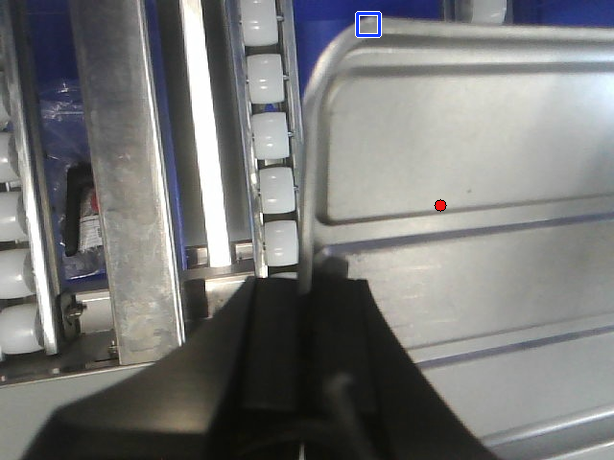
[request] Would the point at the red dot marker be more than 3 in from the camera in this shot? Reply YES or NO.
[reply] YES
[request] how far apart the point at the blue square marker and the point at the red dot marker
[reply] approx. 3 in
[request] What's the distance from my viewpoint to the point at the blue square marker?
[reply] approx. 5 in
